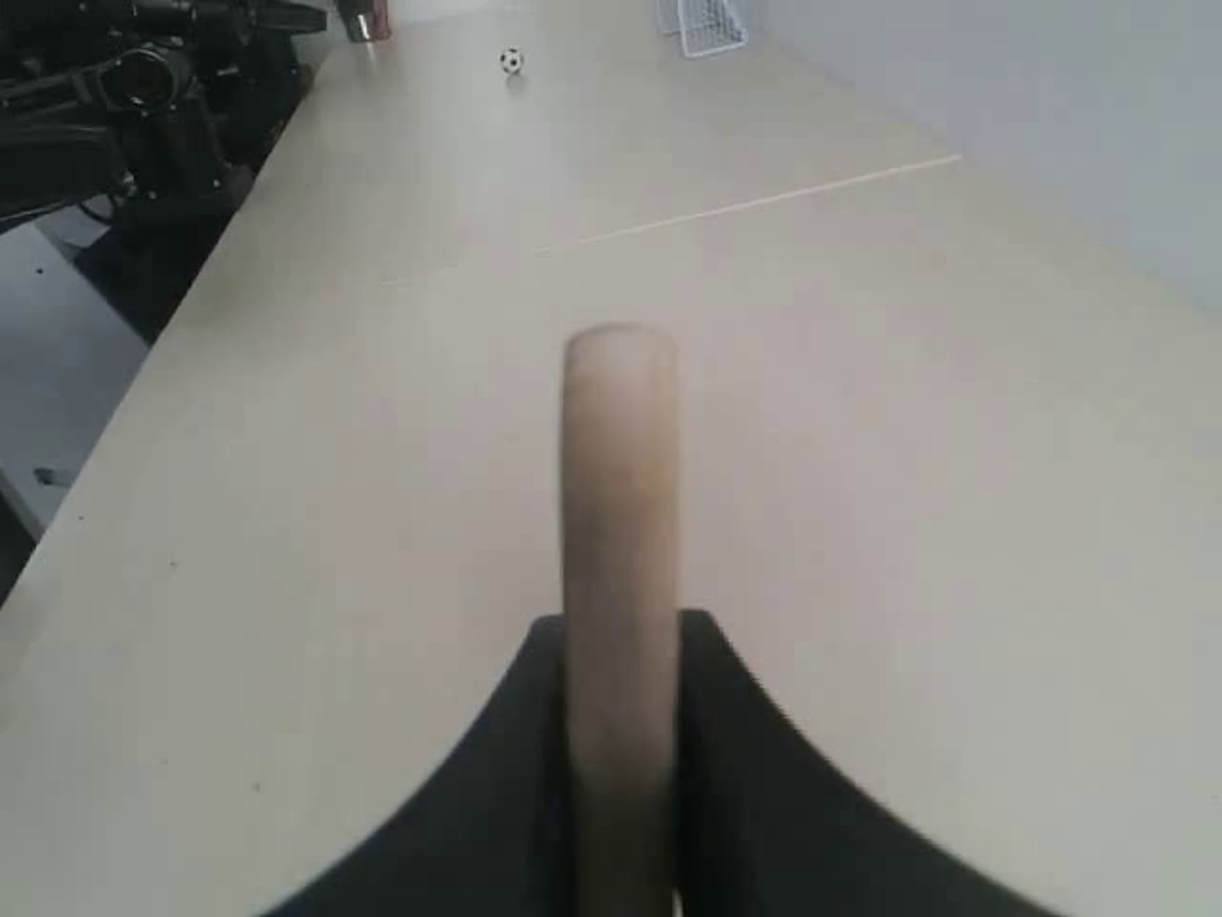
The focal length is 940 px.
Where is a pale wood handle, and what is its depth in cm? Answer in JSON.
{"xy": [621, 386], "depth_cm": 8.2}
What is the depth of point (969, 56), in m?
0.754
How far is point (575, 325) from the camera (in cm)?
67.5
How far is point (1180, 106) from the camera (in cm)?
53.1
